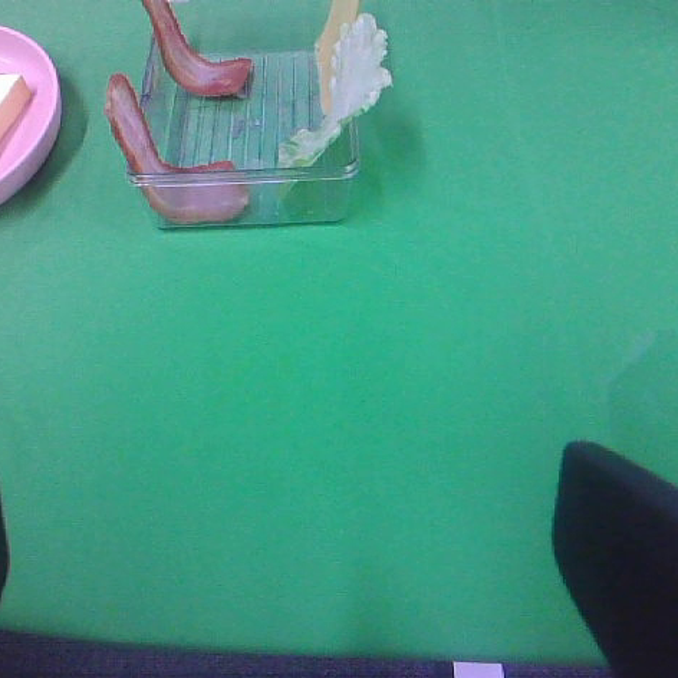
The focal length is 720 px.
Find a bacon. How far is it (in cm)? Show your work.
Position in the image: (204, 78)
Opposite edges: (154, 29), (239, 90)
Apparent span = √((239 − 154)² + (90 − 29)²) = 105 px
Real span ≈ 6.9 cm
Distance = focal length × real span / apparent span = 720 × 6.9 / 105 = 47.3 cm
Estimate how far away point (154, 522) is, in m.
0.339
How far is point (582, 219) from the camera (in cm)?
42.0
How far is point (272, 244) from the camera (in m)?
0.429
